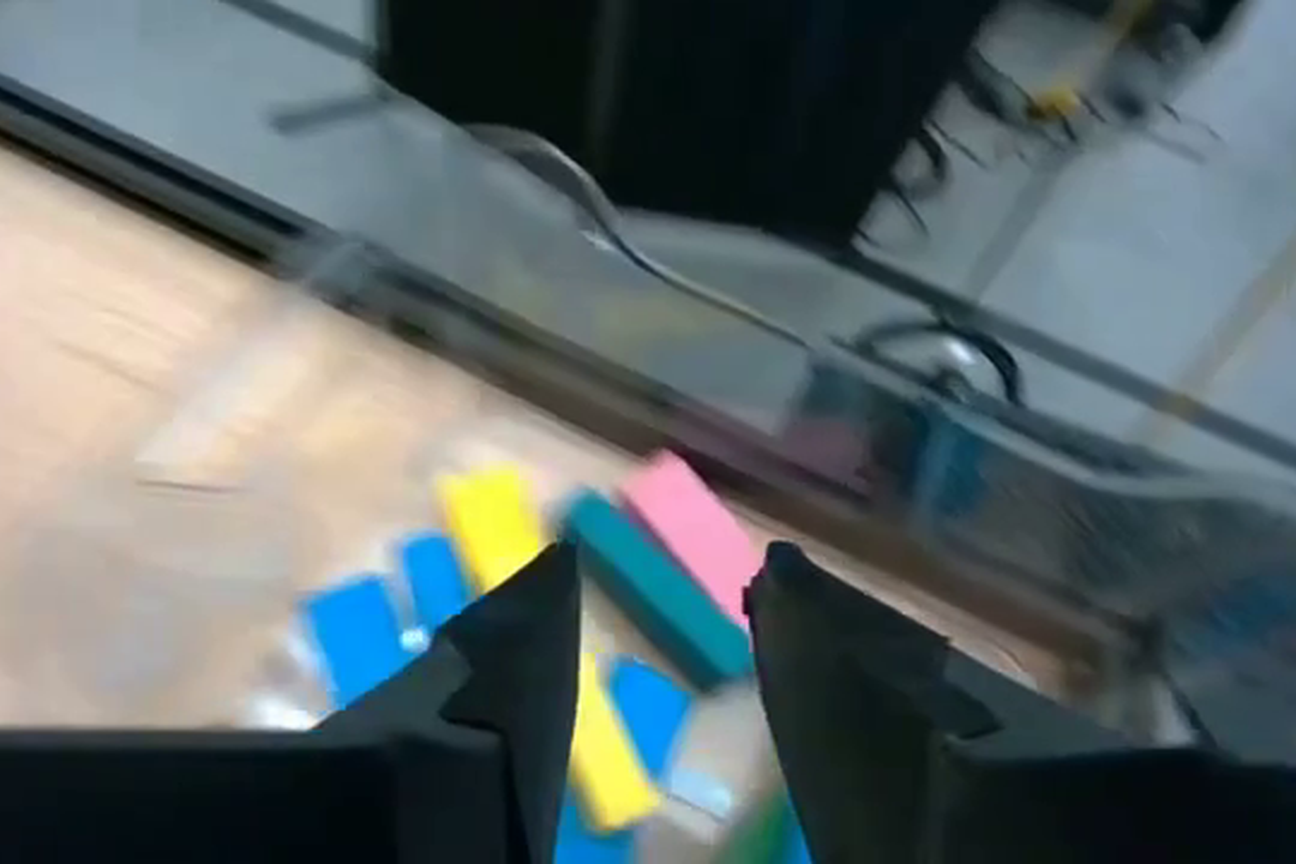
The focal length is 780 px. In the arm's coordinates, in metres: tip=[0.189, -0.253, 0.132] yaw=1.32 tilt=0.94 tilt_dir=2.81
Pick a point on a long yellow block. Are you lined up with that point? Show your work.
Long yellow block: pixel (486, 495)
Spot straight below the gripper: (597, 741)
Offset right in the image: about -0.036 m
Offset up in the image: about 0.074 m
Image right, in the arm's axes = (cos(yaw), sin(yaw)) = (cos(1.32), sin(1.32)) = (0.248, 0.969)
Image up, in the arm's axes = (-sin(yaw), cos(yaw)) = (-0.969, 0.248)
Move = offset right * image right + offset up * image up = -0.036 * (0.248, 0.969) + 0.074 * (-0.969, 0.248) = (-0.081, -0.017) m
New position = tip + move = (0.189, -0.253) + (-0.081, -0.017) = (0.108, -0.270) m
Length of the move = sqrt((-0.081)^2 + (-0.017)^2) = 0.083 m
Lined up (within 0.02 m)? 0.083 >= 0.02, so no
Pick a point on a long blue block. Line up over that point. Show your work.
Long blue block: pixel (651, 704)
Spot straight below the gripper: (597, 741)
Offset right in the image: about 0.016 m
Offset up in the image: about 0.012 m
Image right, in the arm's axes = (cos(yaw), sin(yaw)) = (cos(1.32), sin(1.32)) = (0.248, 0.969)
Image up, in the arm's axes = (-sin(yaw), cos(yaw)) = (-0.969, 0.248)
Move = offset right * image right + offset up * image up = 0.016 * (0.248, 0.969) + 0.012 * (-0.969, 0.248) = (-0.008, 0.018) m
New position = tip + move = (0.189, -0.253) + (-0.008, 0.018) = (0.181, -0.235) m
Length of the move = sqrt((-0.008)^2 + 0.018^2) = 0.01970 m
Lined up already (within 0.02 m)? 0.01970 < 0.02, so yes
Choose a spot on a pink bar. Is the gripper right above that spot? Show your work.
Pink bar: pixel (668, 495)
Spot straight below the gripper: (597, 741)
Offset right in the image: about 0.024 m
Offset up in the image: about 0.079 m
Image right, in the arm's axes = (cos(yaw), sin(yaw)) = (cos(1.32), sin(1.32)) = (0.248, 0.969)
Image up, in the arm's axes = (-sin(yaw), cos(yaw)) = (-0.969, 0.248)
Move = offset right * image right + offset up * image up = 0.024 * (0.248, 0.969) + 0.079 * (-0.969, 0.248) = (-0.071, 0.043) m
New position = tip + move = (0.189, -0.253) + (-0.071, 0.043) = (0.118, -0.210) m
Length of the move = sqrt((-0.071)^2 + 0.043^2) = 0.083 m
Lined up (within 0.02 m)? 0.083 >= 0.02, so no
